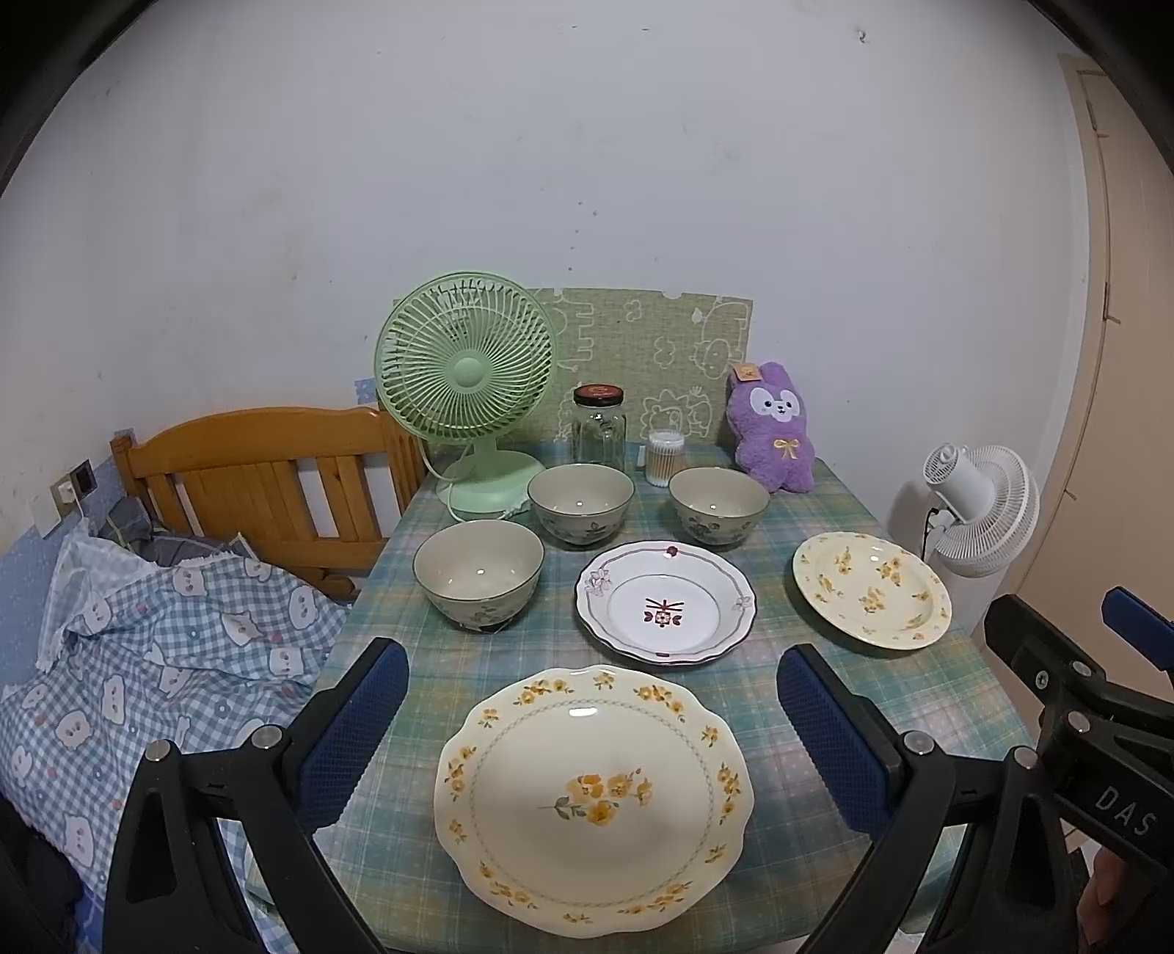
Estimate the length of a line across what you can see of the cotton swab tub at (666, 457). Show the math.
Physical span ~ 8.6 cm
Edge pixels: (665, 429), (665, 486)
Apparent span = 486 - 429 = 57 px
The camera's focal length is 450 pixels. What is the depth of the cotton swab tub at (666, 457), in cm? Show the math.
Distance = focal length * physical span / apparent span = 450 * 8.6 / 57 = 67.9 cm
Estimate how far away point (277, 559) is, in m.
0.85
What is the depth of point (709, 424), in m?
0.77
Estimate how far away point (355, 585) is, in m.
0.92
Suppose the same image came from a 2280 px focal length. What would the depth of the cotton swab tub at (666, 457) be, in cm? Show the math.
Distance = focal length * physical span / apparent span = 2280 * 8.6 / 57 = 344.0 cm
